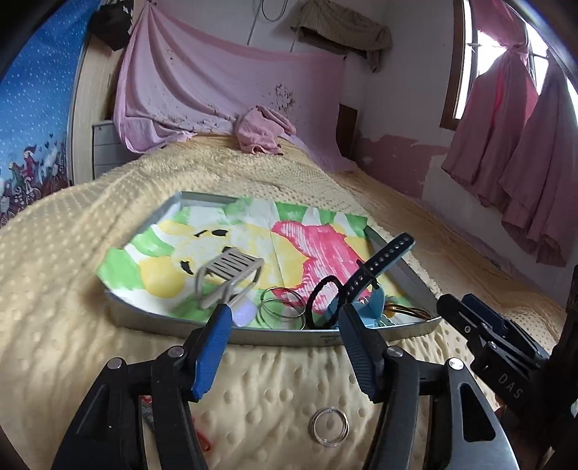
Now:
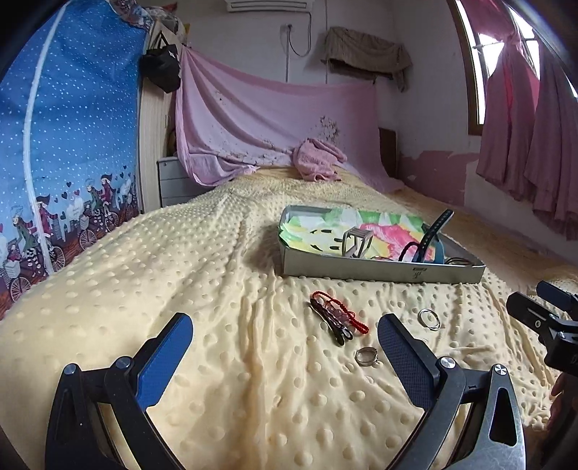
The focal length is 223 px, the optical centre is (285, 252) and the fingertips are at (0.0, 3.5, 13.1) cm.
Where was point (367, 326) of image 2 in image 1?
[210, 440]
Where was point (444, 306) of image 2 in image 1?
[365, 397]
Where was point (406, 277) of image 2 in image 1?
[310, 341]
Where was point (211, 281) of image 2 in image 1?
[32, 333]
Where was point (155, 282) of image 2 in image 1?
out of view
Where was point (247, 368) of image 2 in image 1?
out of view
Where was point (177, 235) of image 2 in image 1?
[34, 245]
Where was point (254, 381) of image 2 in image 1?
out of view
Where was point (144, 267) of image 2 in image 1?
out of view
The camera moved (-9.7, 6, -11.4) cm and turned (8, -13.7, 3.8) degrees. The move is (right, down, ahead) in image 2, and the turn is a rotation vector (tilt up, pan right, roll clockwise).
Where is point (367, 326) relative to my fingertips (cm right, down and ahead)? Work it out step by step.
Match in image 1: (210, 440)
Lens distortion: too large to triangulate
Estimated depth ≈ 20.2 cm
Right of the camera ≈ 8.1 cm
Down from the camera ≈ 7.4 cm
From the fingertips = (right, down, depth) − fingertips = (8.1, 7.4, 20.2) − (0.0, 3.5, 13.1) = (8.1, 3.9, 7.1) cm
Would the fingertips close on that exact spot? no
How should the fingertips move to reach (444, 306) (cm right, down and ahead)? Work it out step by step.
Match in image 1: (365, 397)
Lens distortion: too large to triangulate
Estimated depth ≈ 22.2 cm
Right of the camera ≈ 20.0 cm
Down from the camera ≈ 6.8 cm
From the fingertips = (right, down, depth) − fingertips = (20.0, 6.8, 22.2) − (0.0, 3.5, 13.1) = (20.0, 3.3, 9.1) cm
Would the fingertips close on that exact spot? no
